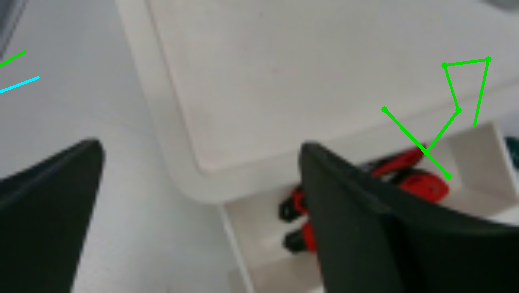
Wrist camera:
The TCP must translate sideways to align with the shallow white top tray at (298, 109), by 52mm to the right.
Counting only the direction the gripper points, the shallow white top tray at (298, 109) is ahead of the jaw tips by 54mm.
